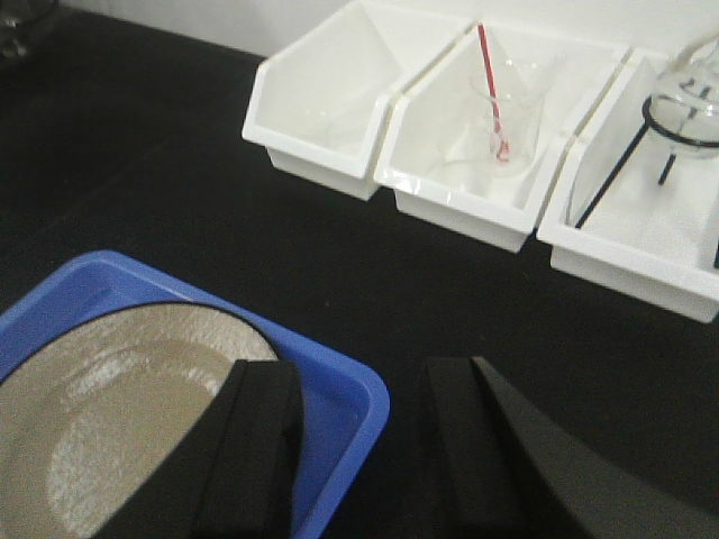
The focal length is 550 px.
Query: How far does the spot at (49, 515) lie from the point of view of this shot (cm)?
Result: 36.7 centimetres
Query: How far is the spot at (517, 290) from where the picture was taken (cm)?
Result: 51.2 centimetres
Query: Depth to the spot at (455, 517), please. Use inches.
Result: 3.1 inches
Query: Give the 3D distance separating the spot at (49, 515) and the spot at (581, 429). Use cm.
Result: 37.3 centimetres
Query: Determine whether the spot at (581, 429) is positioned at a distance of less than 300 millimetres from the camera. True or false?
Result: false
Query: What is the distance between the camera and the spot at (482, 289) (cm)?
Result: 51.6 centimetres
